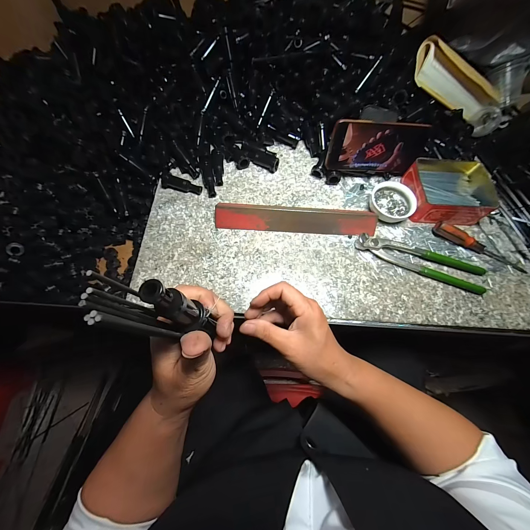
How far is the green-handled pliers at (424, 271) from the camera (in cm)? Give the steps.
Edge pixels: (355, 242), (485, 288)
Real size across the line of sight ~ 21.6 cm
Apparent size = sqrt((485 - 355)**2 + (288 - 242)**2) = 138 px
Focal length ~ 240 px
Distance from the camera = focal length * real size / apparent size = 240 * 21.6 / 138 = 37.6 cm
